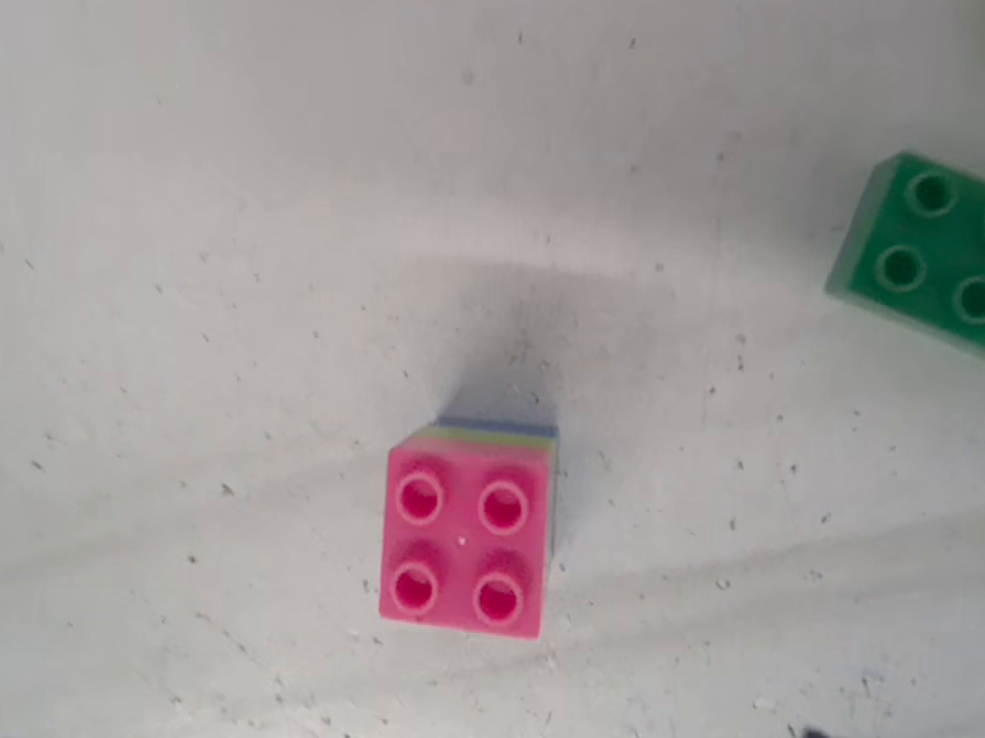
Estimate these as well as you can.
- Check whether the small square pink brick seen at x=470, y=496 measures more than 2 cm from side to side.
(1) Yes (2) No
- 1
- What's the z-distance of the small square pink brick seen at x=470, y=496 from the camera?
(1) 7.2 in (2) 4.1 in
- 1
